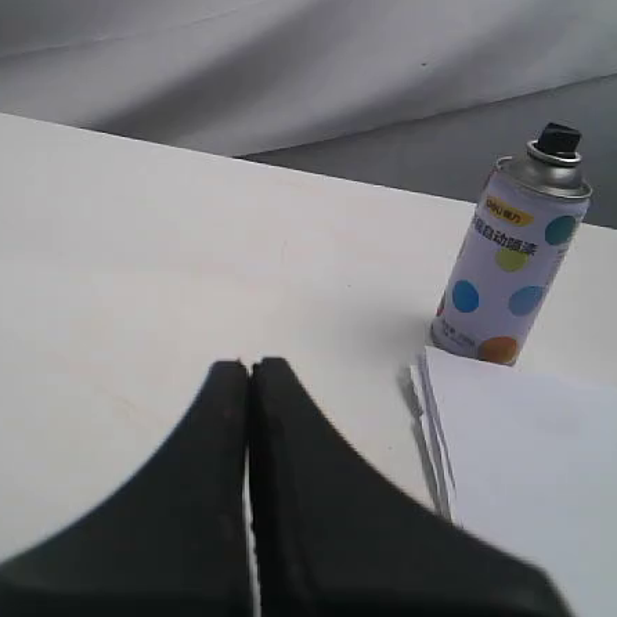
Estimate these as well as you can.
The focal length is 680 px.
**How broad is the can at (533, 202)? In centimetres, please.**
approximately 5.8cm

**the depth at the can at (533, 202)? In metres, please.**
approximately 0.399m

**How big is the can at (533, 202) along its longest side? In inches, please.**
approximately 6.1in

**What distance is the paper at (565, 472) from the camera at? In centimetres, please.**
approximately 35.8cm

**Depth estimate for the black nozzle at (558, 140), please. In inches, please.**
approximately 15.5in

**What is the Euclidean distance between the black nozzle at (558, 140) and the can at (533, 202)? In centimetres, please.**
approximately 3.8cm

